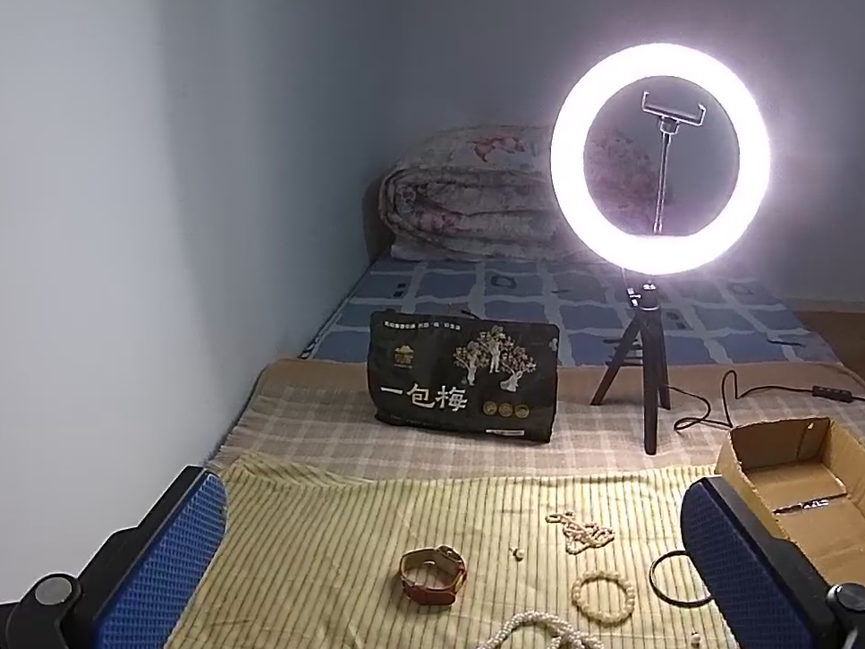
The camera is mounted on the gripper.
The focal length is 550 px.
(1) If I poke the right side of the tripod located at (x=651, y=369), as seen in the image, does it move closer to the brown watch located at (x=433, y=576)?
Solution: yes
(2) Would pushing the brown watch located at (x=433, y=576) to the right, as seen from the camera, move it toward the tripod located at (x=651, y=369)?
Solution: yes
